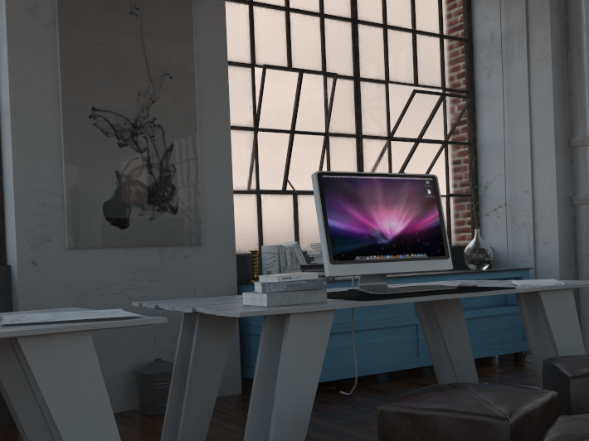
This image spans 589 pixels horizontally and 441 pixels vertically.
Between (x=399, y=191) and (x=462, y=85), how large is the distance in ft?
10.7

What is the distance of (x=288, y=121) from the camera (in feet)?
17.8

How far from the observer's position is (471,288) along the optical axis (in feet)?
11.0

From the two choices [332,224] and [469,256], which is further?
[469,256]

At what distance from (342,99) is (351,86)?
0.46ft

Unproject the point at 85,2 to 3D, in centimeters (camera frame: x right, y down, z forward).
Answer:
(-121, -126, 437)

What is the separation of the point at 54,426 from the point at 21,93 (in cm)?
239

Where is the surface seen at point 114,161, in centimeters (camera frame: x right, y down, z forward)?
(-106, -35, 440)

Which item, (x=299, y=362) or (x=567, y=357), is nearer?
(x=299, y=362)

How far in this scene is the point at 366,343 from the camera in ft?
15.7

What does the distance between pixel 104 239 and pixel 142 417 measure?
1.06 meters

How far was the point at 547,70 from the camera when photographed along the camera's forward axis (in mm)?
5795

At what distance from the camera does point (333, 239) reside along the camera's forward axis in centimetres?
323

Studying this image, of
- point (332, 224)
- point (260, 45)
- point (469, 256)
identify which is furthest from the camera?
point (469, 256)

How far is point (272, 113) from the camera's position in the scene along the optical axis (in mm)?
5342

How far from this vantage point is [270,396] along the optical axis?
278cm

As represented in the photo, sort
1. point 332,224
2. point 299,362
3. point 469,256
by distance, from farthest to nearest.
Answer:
point 469,256, point 332,224, point 299,362

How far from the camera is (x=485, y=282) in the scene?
4.00 meters

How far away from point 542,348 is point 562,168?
2548 mm

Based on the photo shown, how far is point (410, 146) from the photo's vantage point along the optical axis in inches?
241

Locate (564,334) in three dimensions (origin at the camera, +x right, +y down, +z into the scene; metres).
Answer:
(1.29, 0.54, 3.46)

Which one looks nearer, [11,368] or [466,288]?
[11,368]

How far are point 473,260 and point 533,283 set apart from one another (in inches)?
91.0
